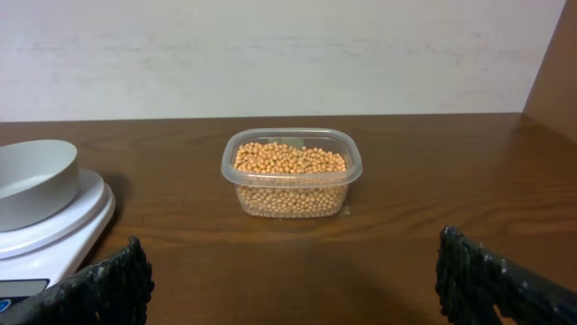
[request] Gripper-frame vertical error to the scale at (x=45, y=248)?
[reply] The gripper should go 4.9 in down.
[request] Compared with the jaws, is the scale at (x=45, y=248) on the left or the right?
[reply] Left, that's it.
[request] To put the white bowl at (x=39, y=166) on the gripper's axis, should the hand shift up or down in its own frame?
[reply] Shift down.
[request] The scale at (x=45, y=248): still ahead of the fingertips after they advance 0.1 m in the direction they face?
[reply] Yes
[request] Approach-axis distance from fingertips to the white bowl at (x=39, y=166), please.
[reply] Estimated 9.4 in.
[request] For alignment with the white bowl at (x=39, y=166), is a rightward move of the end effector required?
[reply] No
